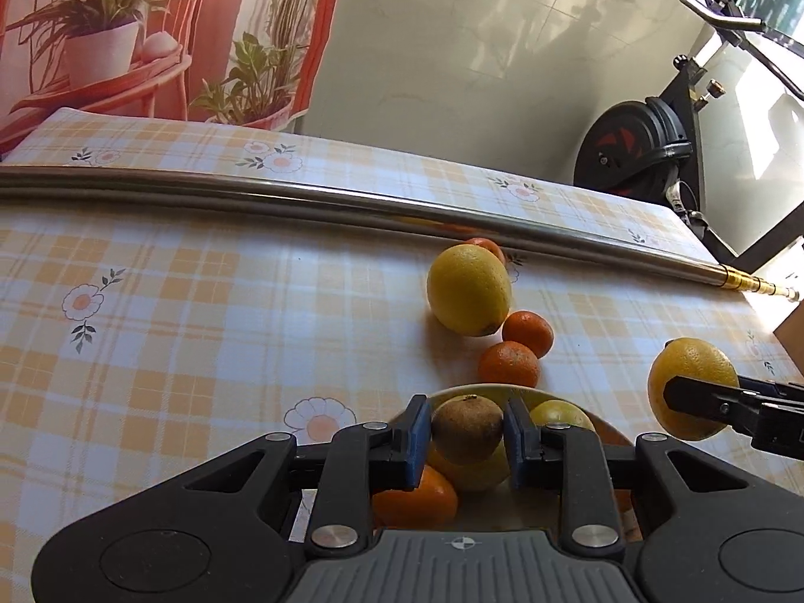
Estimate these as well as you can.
To focus on the yellow lemon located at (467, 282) instead of the brown kiwi, should a photographer set the lens farther or nearer?

Farther

Plotting raw top-origin pixel (x, y) centers on a standard y-up chart, which point sits nearer the chart's bottom, the brown kiwi or the yellow lemon?

The yellow lemon

